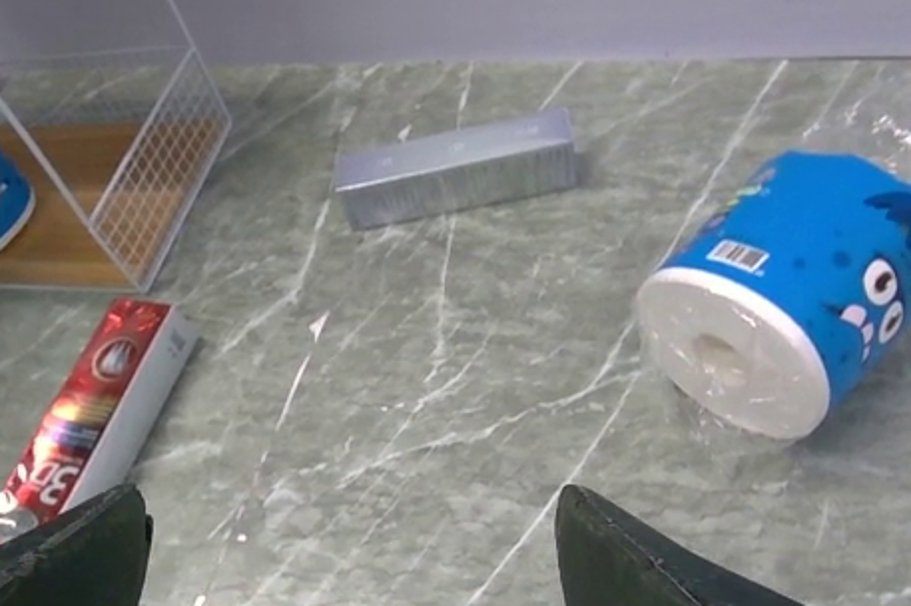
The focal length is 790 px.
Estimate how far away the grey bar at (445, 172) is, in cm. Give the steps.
True size ≈ 16.6 cm
Endpoints: (338, 195), (573, 146)
Apparent size = sqrt((573 - 338)^2 + (195 - 146)^2) = 240 px
Depth = focal length * true size / apparent size = 790 * 16.6 / 240 = 54.6 cm
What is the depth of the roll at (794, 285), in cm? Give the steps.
True size ≈ 10.5 cm
Endpoints: (717, 213), (875, 362)
Apparent size = sqrt((875 - 717)^2 + (362 - 213)^2) = 217 px
Depth = focal length * true size / apparent size = 790 * 10.5 / 217 = 38.2 cm
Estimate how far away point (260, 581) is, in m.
0.470
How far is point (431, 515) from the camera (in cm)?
46.3
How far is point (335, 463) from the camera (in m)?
0.498
